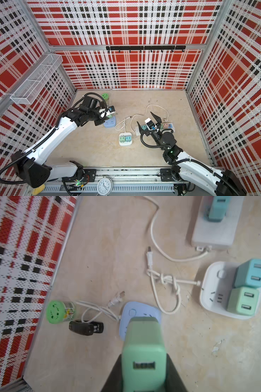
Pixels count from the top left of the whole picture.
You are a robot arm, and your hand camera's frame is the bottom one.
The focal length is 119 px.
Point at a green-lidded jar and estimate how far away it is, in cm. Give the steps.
Position in the image: (58, 312)
Edge pixels: (60, 322), (61, 301)
Size in pixels = √((61 − 60)² + (322 − 301)²) = 21 px
Physical size ≈ 6.0 cm
Depth = focal length × physical size / size in pixels = 119 × 6.0 / 21 = 34.0 cm
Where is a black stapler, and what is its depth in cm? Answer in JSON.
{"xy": [85, 327], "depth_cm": 32.0}
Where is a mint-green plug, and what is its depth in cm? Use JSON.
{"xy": [143, 353], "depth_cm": 6.6}
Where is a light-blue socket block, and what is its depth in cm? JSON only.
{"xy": [137, 311], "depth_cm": 29.3}
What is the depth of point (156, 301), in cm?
30.6
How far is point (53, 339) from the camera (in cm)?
42.5
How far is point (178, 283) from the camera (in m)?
0.294
